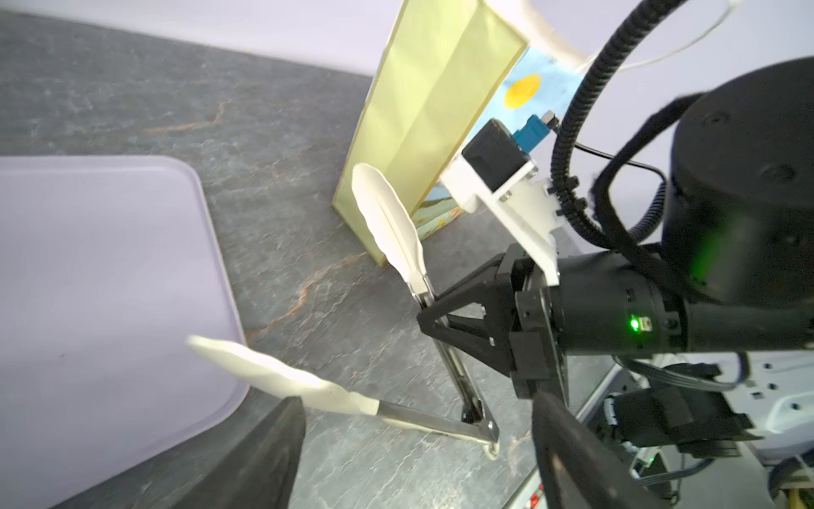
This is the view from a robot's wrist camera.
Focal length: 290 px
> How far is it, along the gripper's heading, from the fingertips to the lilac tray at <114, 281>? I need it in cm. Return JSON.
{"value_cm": 14.5}
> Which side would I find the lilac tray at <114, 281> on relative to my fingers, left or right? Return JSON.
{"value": "left"}
